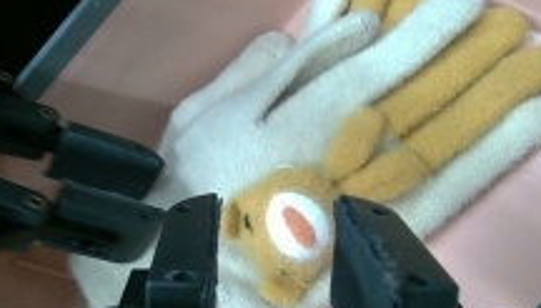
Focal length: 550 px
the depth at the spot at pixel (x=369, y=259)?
8.6cm
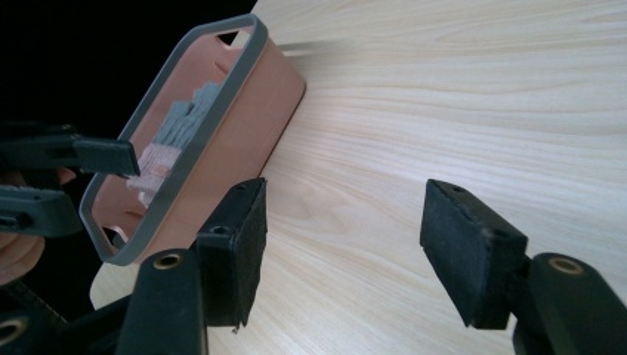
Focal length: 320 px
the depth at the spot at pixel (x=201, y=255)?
6.9cm
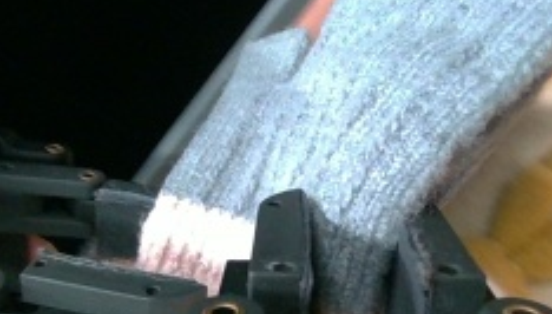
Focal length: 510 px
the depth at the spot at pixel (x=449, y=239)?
8.3cm
